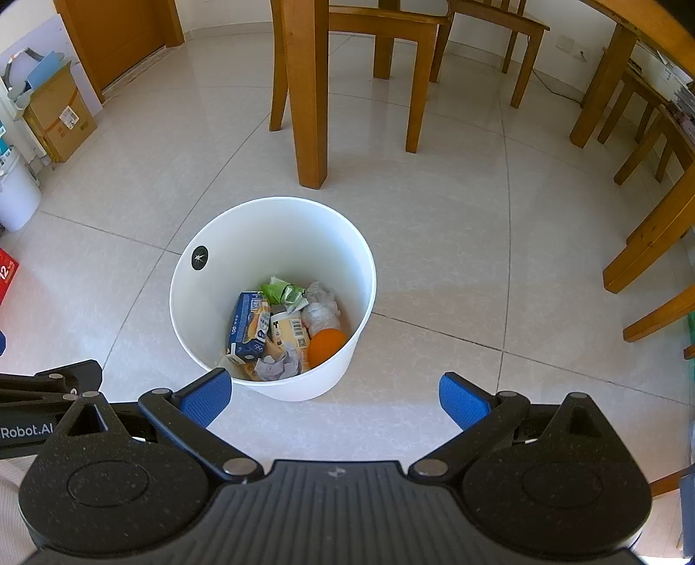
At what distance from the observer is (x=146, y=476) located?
46mm

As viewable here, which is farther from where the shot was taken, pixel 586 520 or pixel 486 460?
pixel 486 460

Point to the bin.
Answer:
(217, 313)

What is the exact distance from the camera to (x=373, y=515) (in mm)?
45

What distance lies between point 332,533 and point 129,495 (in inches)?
1.47

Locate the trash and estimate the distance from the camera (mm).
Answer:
(282, 330), 456 mm

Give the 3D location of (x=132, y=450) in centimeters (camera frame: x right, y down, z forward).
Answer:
(-4.8, 3.3, 5.3)

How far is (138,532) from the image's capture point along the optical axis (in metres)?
0.032

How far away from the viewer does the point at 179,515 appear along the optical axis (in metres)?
0.039

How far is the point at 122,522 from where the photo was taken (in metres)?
0.033

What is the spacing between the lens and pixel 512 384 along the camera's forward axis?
0.534 m

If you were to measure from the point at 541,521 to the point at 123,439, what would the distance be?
0.282 feet

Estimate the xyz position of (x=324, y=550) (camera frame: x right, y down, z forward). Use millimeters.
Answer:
(-4, 37, 36)

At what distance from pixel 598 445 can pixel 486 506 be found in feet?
0.114

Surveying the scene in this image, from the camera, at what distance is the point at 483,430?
69 millimetres

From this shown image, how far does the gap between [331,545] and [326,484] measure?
0.015 m

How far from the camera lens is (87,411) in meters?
0.066
